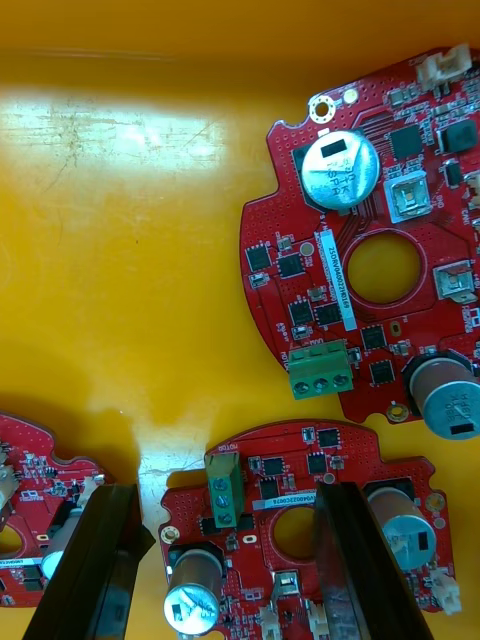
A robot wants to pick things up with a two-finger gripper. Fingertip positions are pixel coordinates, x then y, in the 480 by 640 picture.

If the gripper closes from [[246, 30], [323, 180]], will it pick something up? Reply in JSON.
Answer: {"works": false, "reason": "finger_hits_object"}

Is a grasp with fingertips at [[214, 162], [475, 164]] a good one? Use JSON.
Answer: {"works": true}

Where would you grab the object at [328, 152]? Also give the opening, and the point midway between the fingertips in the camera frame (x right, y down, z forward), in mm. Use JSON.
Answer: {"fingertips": [[295, 101], [372, 242]], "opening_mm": 38, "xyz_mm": [25, -33, 94]}

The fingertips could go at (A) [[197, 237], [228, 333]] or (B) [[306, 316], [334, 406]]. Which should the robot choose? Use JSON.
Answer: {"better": "B", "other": "misses"}

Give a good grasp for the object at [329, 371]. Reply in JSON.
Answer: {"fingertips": [[303, 311], [333, 412]]}

